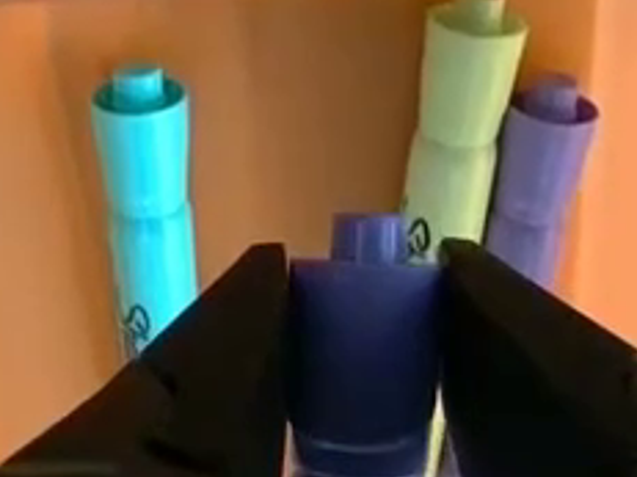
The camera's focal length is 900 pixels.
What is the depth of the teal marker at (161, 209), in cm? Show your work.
Actual size: about 1.7 cm
Edge pixels: (107, 212), (192, 208)
Apparent size = sqrt((192 - 107)^2 + (212 - 208)^2) = 85 px
Distance from the camera = focal length * actual size / apparent size = 900 * 1.7 / 85 = 18.0 cm
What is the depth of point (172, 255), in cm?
18.5
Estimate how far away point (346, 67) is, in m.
0.182
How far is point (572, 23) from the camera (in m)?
0.179
